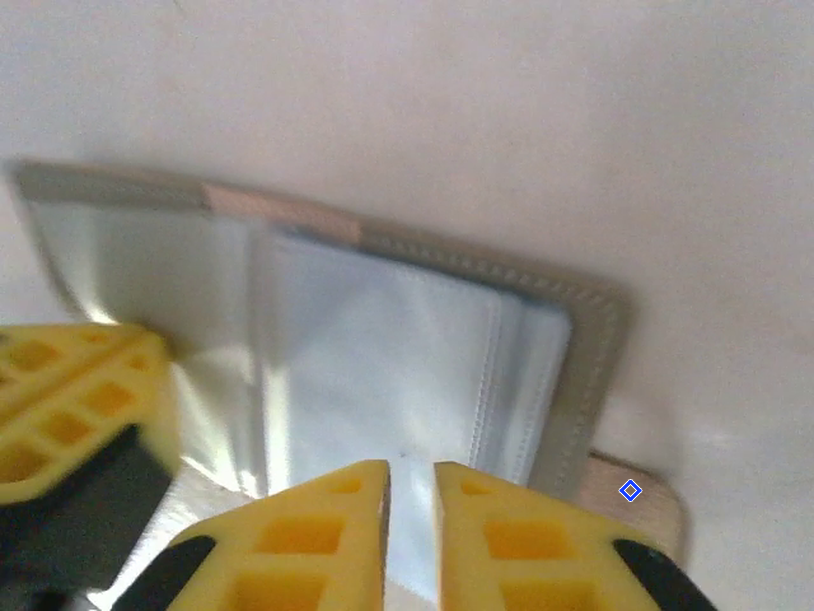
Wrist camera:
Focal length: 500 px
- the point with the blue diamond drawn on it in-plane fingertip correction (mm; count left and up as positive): [-48, -14]
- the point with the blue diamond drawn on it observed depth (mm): 110
